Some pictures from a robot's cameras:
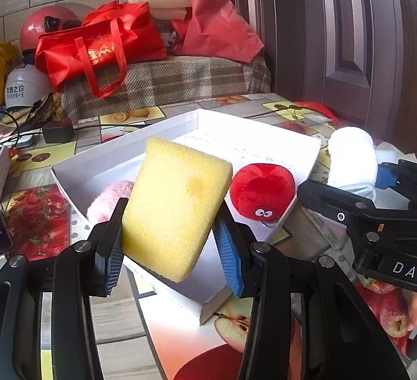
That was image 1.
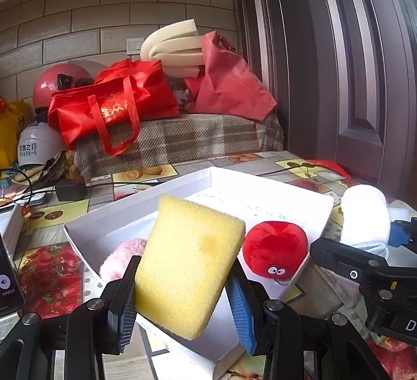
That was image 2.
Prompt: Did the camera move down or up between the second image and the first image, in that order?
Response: down

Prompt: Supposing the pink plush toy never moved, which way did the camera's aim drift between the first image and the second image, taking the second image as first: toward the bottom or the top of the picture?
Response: the bottom

